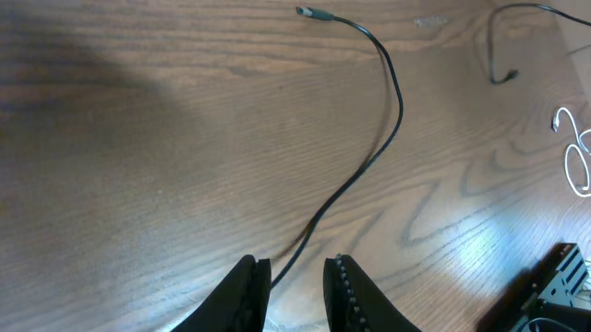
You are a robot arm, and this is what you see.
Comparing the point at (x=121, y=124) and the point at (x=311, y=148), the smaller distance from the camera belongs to the point at (x=121, y=124).
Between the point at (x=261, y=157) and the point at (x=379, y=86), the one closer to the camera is the point at (x=261, y=157).
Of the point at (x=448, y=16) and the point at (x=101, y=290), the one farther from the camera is the point at (x=448, y=16).
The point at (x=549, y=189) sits 55.0 cm from the camera.
